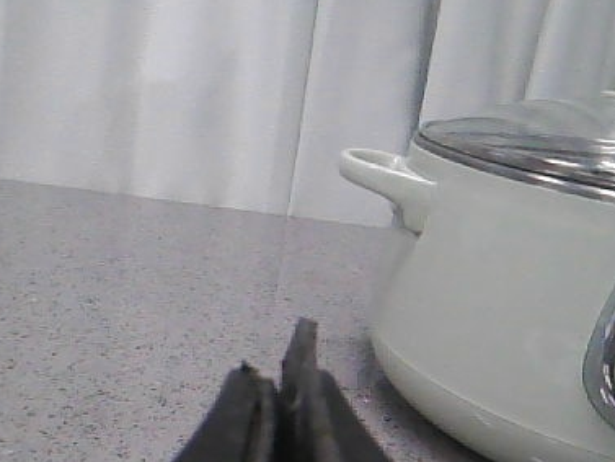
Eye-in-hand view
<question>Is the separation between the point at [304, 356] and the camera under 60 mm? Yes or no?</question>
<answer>no</answer>
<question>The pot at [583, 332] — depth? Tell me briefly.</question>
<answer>From the lens, the pot at [583, 332] is about 305 mm away.</answer>
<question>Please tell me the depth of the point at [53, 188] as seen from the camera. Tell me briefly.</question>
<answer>From the viewpoint of this photo, the point at [53, 188] is 764 mm away.</answer>
